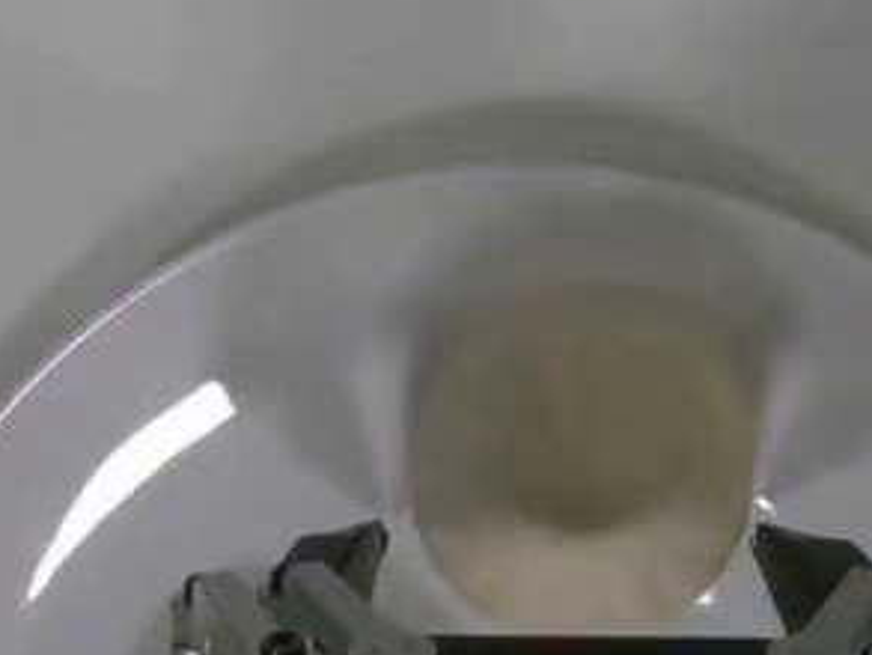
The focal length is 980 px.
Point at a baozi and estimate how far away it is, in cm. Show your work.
Pixel: (575, 433)
Endpoints: (409, 457), (754, 457)
Apparent size = 754 − 409 = 345 px
Physical size ≈ 8.4 cm
Distance = focal length × physical size / apparent size = 980 × 8.4 / 345 = 23.9 cm
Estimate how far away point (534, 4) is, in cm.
25.4
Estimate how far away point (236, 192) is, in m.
0.250
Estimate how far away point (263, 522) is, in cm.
24.2
